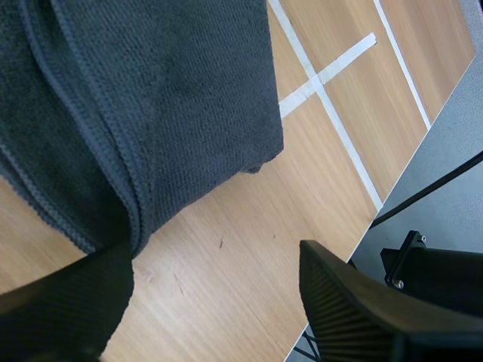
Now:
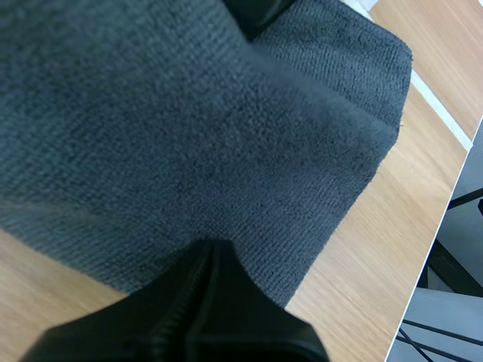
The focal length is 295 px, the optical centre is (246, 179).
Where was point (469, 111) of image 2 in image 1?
[385, 179]
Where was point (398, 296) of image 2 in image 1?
[298, 321]
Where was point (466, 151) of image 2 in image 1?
[376, 210]
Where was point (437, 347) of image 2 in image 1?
out of view
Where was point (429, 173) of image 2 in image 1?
[343, 224]
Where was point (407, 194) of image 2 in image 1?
[322, 240]
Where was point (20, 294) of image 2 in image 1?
out of view
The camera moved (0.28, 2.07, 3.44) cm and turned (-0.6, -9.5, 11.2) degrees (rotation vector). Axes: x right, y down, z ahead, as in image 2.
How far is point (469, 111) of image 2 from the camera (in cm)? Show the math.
Same point in image 1: (385, 179)
Lens distortion: small
With the camera's turn undone = (385, 179) rotated by (0.6, 9.5, -11.2) degrees = (447, 141)
Disparity in y = 141 - 111 = 30 px
Pixels from centre = 141 - 179 = -38 px
Depth = (focal length × move down - pixels from centre × move ahead) / disparity = (295 × 2.07 - (-38) × 3.44) / 30 = (610.65 - (-130.72)) / 30 = 741.37 / 30 = 24.7 cm
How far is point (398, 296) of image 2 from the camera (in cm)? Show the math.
Same point in image 1: (298, 321)
Lens distortion: small
With the camera's turn undone = (298, 321) rotated by (0.6, 9.5, -11.2) degrees = (378, 306)
Disparity in x = 378 - 398 = -20 px
Pixels from centre = 378 - 246 = 132 px
Depth = (focal length × move right - pixels from centre × move ahead) / disparity = (295 × 0.28 - 132 × 3.44) / (-20) = (82.6 - 454.08) / (-20) = -371.48 / (-20) = 18.6 cm
